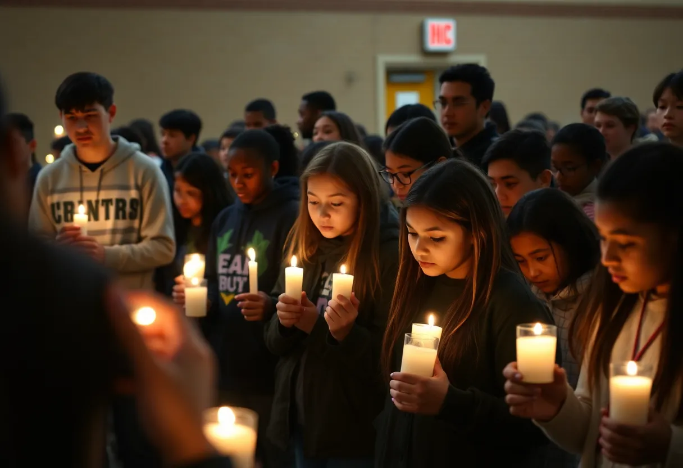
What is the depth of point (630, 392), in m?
1.400
